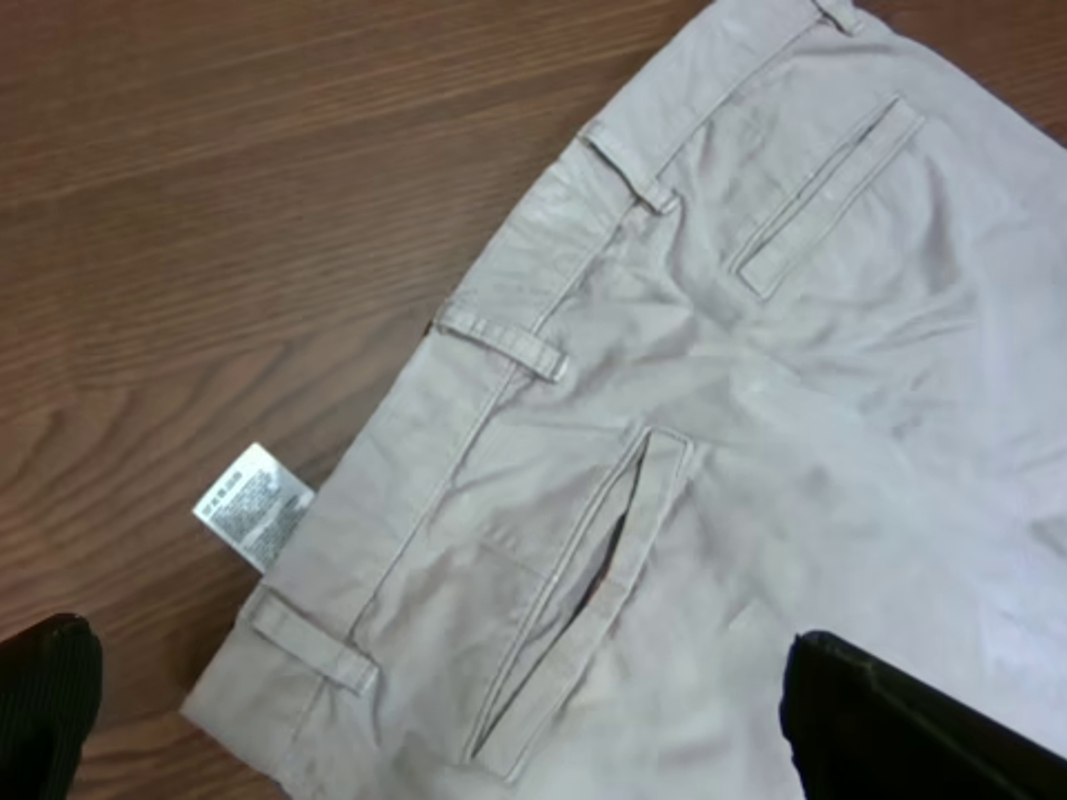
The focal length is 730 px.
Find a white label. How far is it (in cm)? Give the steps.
Position in the image: (254, 503)
Edge pixels: (228, 540), (287, 471)
Span in pixels = √((287 - 228)² + (540 - 471)²) = 91 px
Actual span ≈ 3.5 cm
Depth = focal length · actual span / span in pixels = 730 · 3.5 / 91 = 28.1 cm
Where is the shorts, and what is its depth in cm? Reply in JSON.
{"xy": [763, 421], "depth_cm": 30.0}
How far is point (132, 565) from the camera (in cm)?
27.4
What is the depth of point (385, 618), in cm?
27.7
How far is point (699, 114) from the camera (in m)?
0.347
